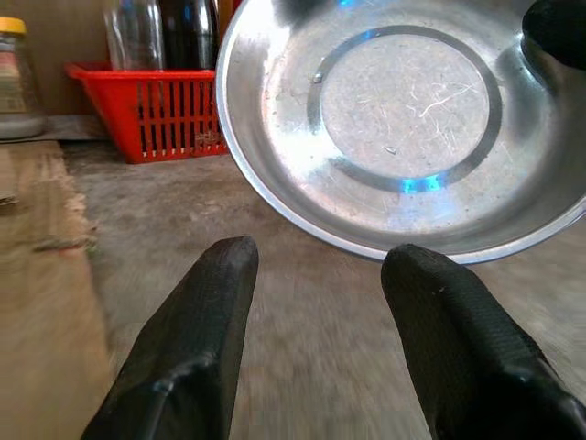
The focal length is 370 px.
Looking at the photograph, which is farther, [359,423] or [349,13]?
[349,13]

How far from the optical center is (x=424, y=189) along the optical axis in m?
0.168

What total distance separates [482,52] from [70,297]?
214 mm

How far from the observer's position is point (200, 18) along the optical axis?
373 mm

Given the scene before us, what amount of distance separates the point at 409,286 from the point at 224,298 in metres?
0.043

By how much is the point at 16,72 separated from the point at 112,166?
0.524 feet

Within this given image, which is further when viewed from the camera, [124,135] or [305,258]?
[124,135]

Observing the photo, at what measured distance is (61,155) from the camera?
1.157ft

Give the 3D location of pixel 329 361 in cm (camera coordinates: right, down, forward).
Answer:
(1.2, 5.1, 13.2)

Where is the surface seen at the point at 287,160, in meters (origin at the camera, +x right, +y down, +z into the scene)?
(-0.004, -0.028, 0.181)

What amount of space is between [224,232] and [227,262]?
0.467 feet

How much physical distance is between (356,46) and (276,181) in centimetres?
8.0

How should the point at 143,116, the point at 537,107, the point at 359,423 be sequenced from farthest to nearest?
1. the point at 143,116
2. the point at 537,107
3. the point at 359,423

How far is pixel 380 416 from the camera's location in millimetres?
112

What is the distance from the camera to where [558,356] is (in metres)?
0.140

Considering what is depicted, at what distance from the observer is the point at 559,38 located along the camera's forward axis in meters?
0.154

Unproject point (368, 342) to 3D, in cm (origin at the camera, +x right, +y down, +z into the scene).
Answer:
(2.8, 4.7, 14.2)

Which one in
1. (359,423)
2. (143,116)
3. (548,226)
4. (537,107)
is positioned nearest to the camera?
(359,423)

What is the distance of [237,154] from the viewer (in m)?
0.158

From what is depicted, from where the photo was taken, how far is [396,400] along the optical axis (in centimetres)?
11.8

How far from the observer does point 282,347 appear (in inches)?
5.43

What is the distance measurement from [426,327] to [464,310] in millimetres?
11
